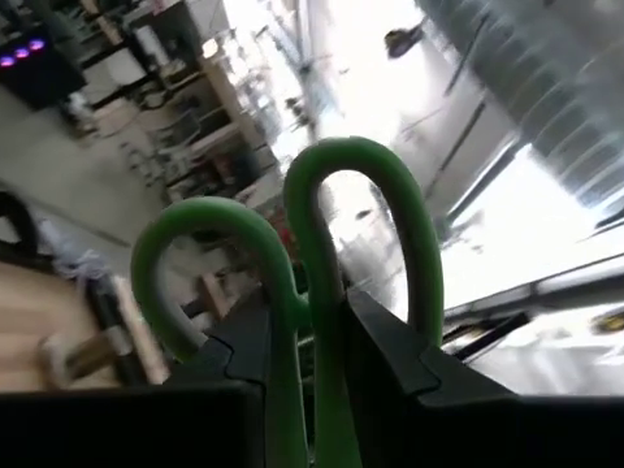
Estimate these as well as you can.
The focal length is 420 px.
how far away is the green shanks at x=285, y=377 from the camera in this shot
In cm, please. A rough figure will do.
~9 cm
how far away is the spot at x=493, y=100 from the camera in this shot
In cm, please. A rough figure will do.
~234 cm
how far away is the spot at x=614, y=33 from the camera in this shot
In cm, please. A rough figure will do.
~174 cm
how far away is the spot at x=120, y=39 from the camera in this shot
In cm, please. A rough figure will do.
~378 cm
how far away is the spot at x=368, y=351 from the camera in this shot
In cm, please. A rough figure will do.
~8 cm
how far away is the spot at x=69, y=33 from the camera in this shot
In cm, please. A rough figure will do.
~329 cm
